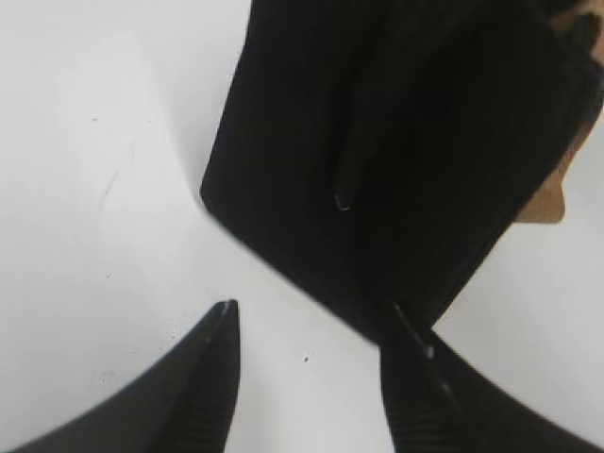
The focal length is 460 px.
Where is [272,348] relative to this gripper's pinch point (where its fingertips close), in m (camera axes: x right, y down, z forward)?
(-0.019, 0.039, 0.130)

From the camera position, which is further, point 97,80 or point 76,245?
point 97,80

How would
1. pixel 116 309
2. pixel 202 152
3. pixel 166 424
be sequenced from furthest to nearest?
pixel 202 152 > pixel 116 309 > pixel 166 424

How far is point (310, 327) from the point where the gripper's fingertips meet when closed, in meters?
0.144

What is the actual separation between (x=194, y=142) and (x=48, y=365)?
0.504 feet

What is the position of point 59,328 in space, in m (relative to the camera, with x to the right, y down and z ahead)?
(-0.121, 0.059, 0.234)

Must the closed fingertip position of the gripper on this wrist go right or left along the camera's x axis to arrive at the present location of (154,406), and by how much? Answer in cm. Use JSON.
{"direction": "left", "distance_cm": 2.6}

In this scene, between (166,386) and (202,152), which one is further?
(202,152)

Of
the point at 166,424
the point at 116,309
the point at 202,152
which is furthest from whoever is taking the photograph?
the point at 202,152

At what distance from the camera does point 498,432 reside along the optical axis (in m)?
0.066

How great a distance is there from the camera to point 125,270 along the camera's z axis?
0.838 ft

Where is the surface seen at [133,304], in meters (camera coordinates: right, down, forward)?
(-0.089, 0.049, 0.247)

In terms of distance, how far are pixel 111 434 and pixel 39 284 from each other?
0.686 ft

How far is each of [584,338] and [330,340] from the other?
164 mm

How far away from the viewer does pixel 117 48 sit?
333mm

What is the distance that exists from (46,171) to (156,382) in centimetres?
23.7

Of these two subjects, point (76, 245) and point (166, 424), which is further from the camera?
point (76, 245)

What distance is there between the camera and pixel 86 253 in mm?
255

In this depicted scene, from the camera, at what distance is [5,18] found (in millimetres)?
325

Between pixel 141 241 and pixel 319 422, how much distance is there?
0.138 m

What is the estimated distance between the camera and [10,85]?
0.980ft

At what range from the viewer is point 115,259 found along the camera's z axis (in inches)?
10.13

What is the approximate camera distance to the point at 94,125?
298 mm

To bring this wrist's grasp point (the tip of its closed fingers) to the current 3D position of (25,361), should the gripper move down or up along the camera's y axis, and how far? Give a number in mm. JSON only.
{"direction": "down", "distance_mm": 36}

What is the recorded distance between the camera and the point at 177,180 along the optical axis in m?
0.291

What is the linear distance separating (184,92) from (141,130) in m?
0.045

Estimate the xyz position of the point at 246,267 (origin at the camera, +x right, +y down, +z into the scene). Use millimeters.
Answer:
(-32, 33, 271)
